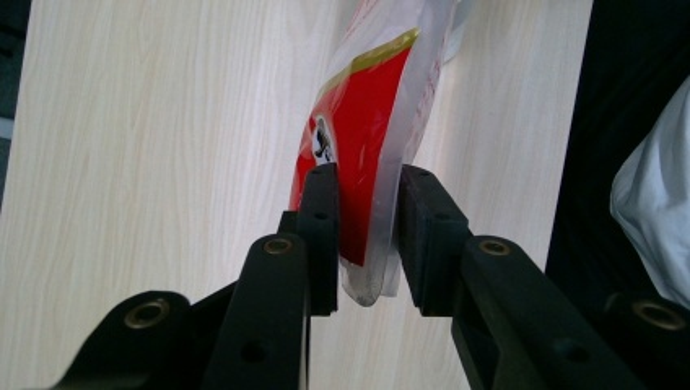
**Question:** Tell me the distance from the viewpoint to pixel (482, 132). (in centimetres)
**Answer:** around 31.0 cm

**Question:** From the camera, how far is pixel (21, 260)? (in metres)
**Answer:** around 0.419 m

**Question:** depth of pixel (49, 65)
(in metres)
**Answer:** around 0.413 m

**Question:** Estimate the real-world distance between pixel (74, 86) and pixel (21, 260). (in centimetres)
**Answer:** around 21.7 cm

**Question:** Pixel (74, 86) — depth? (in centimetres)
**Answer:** around 40.5 cm

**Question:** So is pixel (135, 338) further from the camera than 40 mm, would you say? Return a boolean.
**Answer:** true

